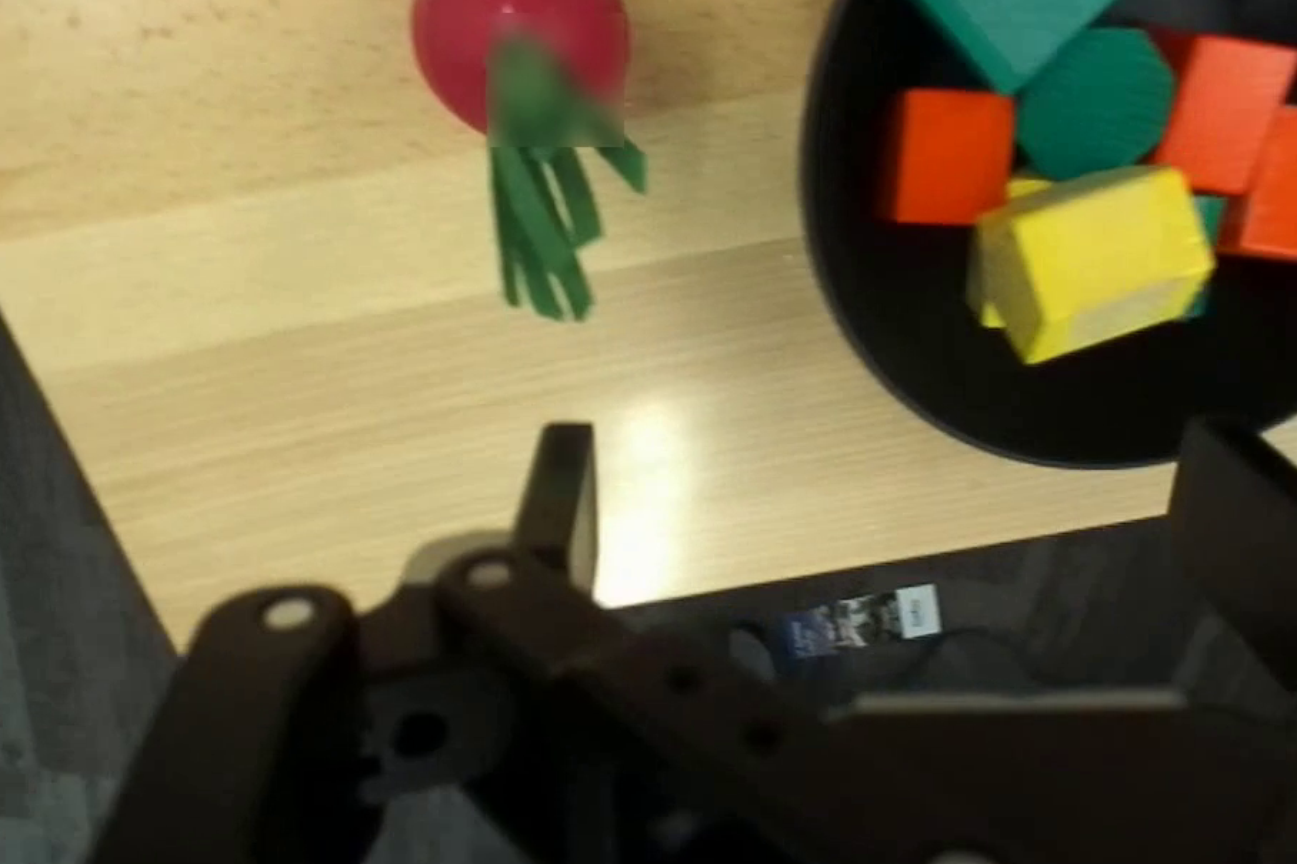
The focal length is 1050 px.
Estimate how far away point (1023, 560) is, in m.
1.46
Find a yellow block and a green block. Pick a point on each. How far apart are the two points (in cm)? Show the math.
Yellow block: pixel (1097, 262), depth ≈ 24.5 cm
Green block: pixel (1104, 90), depth ≈ 25.8 cm
Difference across the image ≈ 4.5 cm
Depth difference = 25.8 - 24.5 = 1.3 cm
Straight-line distance = √(difference across the image² + depth difference²) = √(4.5² + 1.3²) = 4.7 cm
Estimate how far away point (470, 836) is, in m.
1.66
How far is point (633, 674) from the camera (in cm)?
8.8
